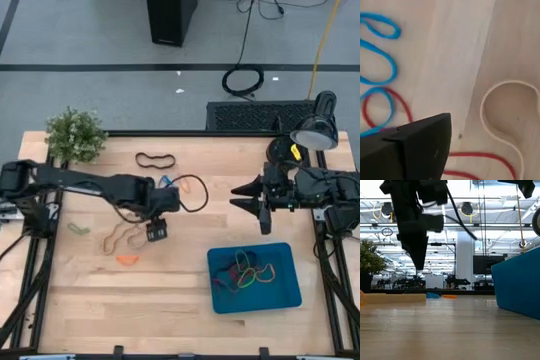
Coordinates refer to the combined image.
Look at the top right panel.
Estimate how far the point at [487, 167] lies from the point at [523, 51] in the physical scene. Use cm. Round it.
10
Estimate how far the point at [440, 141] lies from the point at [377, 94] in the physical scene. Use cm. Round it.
12
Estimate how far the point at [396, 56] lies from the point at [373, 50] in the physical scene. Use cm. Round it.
2
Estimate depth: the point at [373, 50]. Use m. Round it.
0.20
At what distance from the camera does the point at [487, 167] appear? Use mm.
187
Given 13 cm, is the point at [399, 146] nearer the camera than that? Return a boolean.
true
